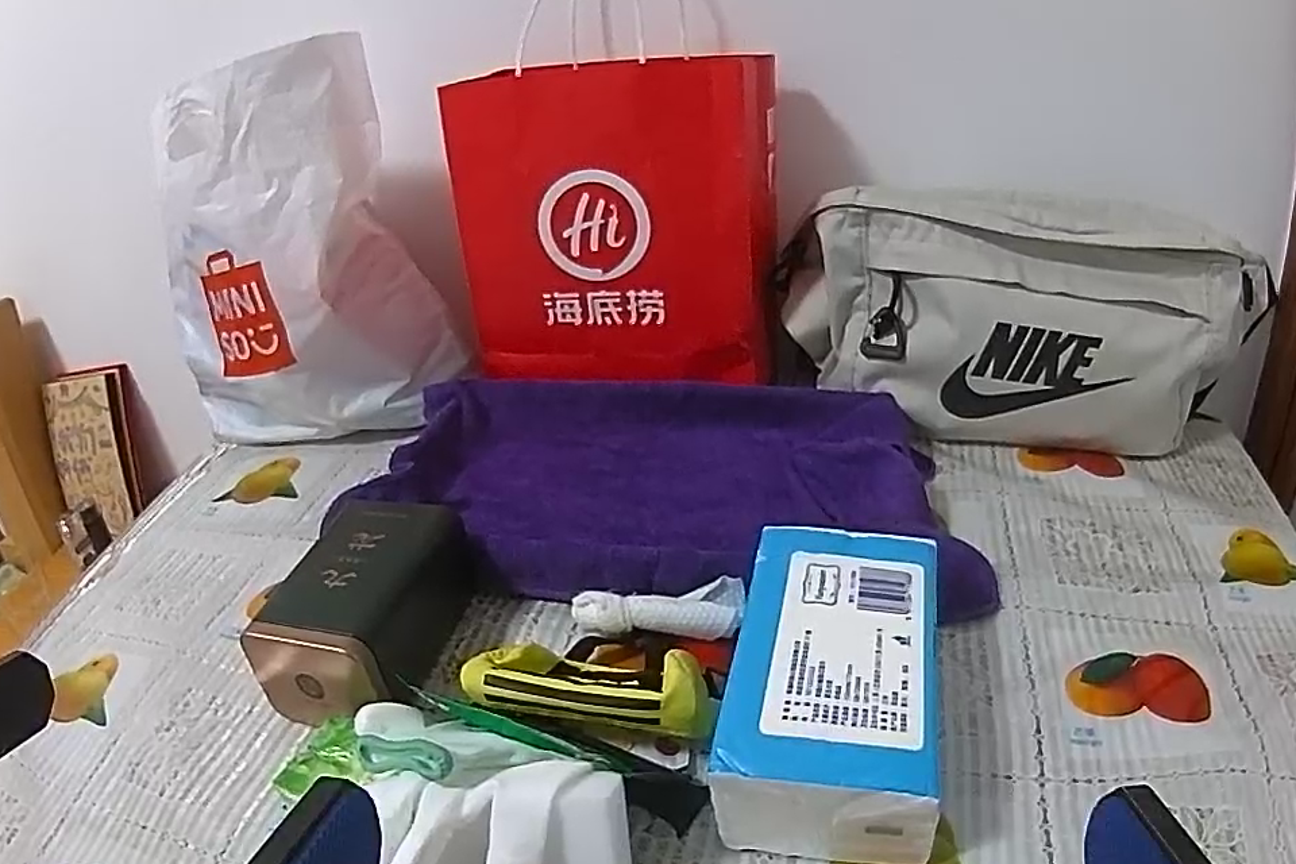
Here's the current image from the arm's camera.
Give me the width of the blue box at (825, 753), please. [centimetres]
8.7 centimetres
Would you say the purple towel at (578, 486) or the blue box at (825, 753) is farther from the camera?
The purple towel
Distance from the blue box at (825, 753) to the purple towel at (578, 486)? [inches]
12.5 inches
